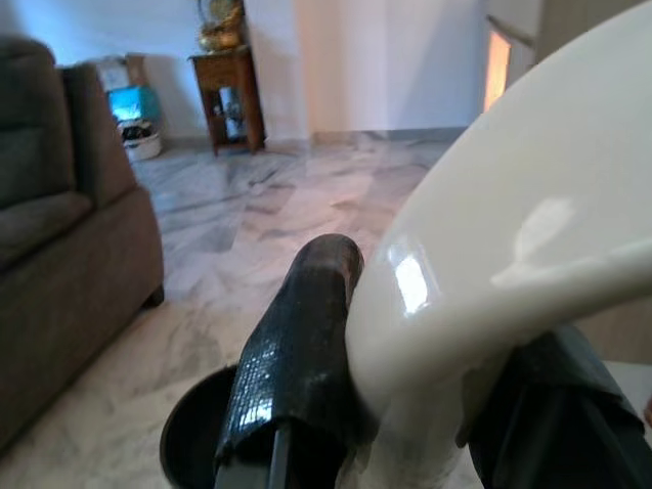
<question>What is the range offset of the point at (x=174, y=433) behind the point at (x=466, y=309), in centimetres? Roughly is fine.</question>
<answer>approx. 73 cm</answer>
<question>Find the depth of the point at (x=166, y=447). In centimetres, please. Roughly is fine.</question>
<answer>approx. 75 cm</answer>
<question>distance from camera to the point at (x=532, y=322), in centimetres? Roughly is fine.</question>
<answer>approx. 6 cm</answer>
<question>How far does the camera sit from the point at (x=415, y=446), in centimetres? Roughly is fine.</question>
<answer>approx. 7 cm</answer>
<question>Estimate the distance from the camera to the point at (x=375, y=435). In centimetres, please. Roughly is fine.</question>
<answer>approx. 7 cm</answer>
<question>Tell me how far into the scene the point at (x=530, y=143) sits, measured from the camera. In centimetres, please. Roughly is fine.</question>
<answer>approx. 6 cm</answer>
